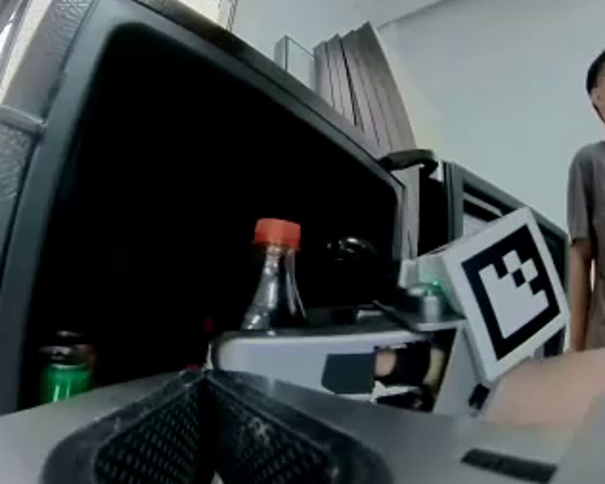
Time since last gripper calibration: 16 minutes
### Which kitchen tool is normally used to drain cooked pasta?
A colander

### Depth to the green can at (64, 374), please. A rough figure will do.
Approximately 17 cm.

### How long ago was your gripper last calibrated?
My gripper was last calibrated 16 minutes ago.

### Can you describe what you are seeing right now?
I see my dark textured gripper fingers near a red-capped bottle and a green can, with a black-and-white square marker and a person standing on the right.

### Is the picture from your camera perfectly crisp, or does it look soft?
It looks rather soft and a little blurry, without much fine detail.

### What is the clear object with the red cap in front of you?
A plastic bottle

